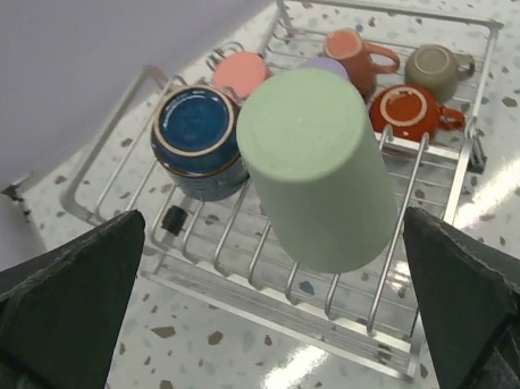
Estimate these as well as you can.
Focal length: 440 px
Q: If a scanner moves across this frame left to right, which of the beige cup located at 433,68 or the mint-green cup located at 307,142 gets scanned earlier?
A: The mint-green cup
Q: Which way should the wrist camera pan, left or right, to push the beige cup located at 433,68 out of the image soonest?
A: Left
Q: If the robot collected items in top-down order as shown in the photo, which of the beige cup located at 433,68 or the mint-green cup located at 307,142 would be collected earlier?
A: The beige cup
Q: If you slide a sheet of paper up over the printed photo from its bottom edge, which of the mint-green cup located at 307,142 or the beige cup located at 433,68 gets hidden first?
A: The mint-green cup
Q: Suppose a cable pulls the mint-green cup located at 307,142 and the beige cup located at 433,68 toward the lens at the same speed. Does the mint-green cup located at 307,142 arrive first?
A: Yes
